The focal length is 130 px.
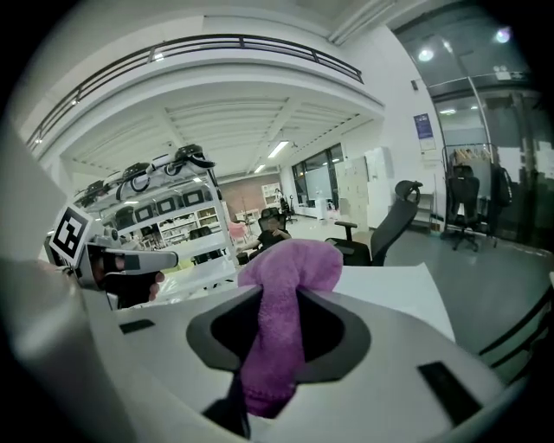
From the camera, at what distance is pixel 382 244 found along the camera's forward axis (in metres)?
0.795

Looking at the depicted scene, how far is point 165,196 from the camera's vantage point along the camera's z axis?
3.584ft

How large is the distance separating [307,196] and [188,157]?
194.04 inches

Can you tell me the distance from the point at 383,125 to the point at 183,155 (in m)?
3.503

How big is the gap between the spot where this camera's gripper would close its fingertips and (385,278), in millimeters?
471

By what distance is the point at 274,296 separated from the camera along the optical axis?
0.089 meters

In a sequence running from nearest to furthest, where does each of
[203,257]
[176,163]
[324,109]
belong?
[176,163], [203,257], [324,109]

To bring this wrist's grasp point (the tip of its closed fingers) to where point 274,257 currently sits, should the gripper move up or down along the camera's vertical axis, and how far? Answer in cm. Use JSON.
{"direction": "up", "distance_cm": 2.5}

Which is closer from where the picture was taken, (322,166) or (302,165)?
(322,166)

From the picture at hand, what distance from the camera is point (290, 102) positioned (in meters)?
1.665

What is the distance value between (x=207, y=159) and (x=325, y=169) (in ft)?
13.516

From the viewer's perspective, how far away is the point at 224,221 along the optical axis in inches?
47.58

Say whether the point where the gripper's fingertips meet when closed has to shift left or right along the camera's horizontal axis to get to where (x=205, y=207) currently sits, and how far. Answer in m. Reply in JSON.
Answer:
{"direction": "left", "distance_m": 0.700}

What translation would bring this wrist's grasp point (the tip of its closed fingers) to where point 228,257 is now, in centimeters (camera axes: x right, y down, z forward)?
(-73.2, 43.7, 163.4)

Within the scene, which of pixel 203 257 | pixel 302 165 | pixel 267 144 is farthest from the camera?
pixel 302 165

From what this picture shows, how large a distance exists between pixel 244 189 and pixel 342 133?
417.0cm

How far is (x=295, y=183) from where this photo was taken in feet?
18.822

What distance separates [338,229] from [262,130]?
3103 mm

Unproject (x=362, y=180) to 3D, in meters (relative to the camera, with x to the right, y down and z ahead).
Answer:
(1.777, -0.932, 2.541)

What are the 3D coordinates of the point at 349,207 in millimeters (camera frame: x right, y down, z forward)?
(1693, -387, 3044)

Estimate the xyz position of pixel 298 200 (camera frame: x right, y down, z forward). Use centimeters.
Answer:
(75.1, -99.9, 575.4)

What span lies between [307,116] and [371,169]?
1.757 meters

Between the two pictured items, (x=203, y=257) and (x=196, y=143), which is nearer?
(x=203, y=257)

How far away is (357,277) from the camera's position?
0.417 m

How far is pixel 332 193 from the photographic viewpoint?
425.7 cm

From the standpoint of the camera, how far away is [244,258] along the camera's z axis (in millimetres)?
356
